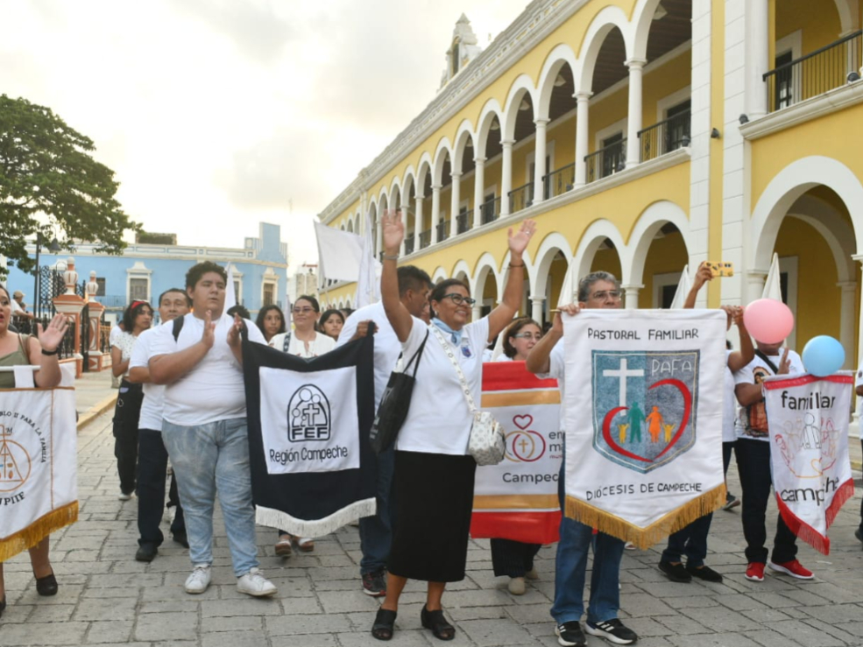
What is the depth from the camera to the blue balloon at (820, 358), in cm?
516.0
